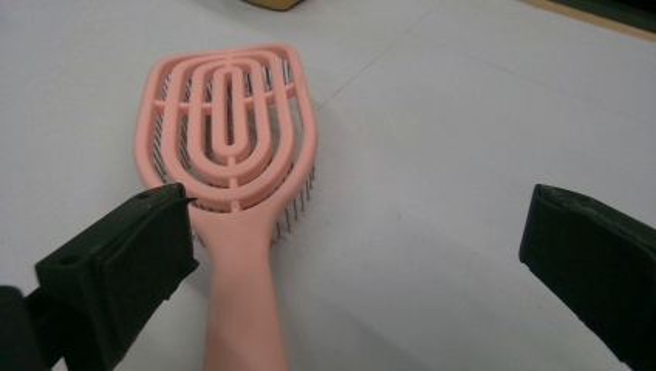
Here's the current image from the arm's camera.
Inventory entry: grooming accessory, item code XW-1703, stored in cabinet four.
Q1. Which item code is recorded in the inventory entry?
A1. The recorded item code is XW-1703.

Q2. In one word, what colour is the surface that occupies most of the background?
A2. White

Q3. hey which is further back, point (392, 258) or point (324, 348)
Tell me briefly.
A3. Point (392, 258) sits farther back.

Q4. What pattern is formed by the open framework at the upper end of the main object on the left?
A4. Concentric elongated loops

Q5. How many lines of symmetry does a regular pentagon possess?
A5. A regular pentagon possesses five lines of symmetry.

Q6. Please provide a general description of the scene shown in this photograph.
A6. A pink hairbrush with a vented head lies bristles-down on a pale, flat surface, with its handle extending toward the bottom of the image. Dark gripper fingers are visible at the left and right edges. Part of a yellowish-brown object appears at the top edge, and a tan strip beside a dark area is visible in the upper right corner.

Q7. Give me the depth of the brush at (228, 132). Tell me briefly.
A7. Maybe 14.3 centimeters.

